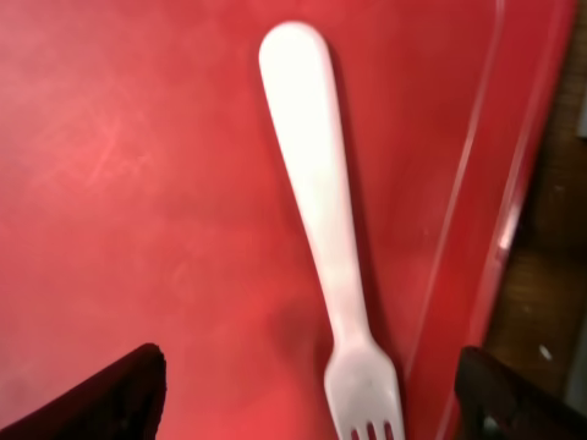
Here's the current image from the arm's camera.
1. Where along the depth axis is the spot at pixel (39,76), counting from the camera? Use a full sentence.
The estimated depth of the spot at pixel (39,76) from the camera is 13.3 centimetres.
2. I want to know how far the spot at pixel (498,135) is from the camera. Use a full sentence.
The range from the camera to the spot at pixel (498,135) is 12.2 centimetres.
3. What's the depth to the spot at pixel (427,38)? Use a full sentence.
The distance between the lens and the spot at pixel (427,38) is 12.7 centimetres.
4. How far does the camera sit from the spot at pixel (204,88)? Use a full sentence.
Measured from the camera, the spot at pixel (204,88) is 13.2 centimetres away.
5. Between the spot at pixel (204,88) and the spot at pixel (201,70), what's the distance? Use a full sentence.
The straight-line distance between the spot at pixel (204,88) and the spot at pixel (201,70) is 0.6 centimetres.
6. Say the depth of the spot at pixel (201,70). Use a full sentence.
The z-distance from the camera to the spot at pixel (201,70) is 13.1 centimetres.
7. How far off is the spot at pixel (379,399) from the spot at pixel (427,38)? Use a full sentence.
The vector from the spot at pixel (427,38) to the spot at pixel (379,399) has a length of 12.3 centimetres.
